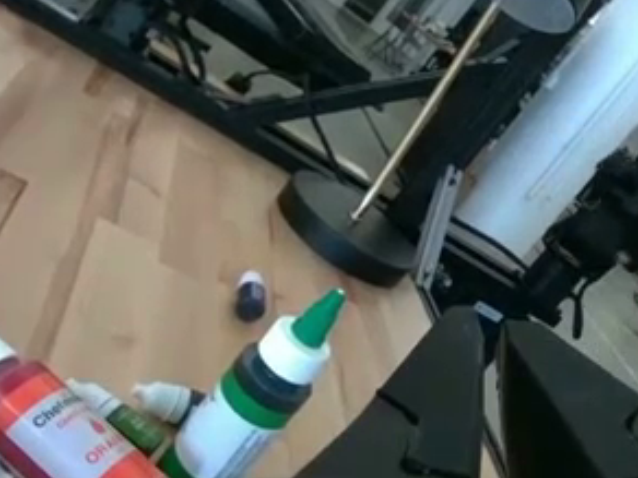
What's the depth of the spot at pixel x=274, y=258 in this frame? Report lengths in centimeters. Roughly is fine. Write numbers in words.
forty-four centimetres
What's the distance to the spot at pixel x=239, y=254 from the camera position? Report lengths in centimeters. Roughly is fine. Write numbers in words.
forty-two centimetres
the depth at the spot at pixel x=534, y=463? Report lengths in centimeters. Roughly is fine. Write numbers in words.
eight centimetres
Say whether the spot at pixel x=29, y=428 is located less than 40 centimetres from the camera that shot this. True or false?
true
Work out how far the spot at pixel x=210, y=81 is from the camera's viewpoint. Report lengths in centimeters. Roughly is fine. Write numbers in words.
sixty-one centimetres
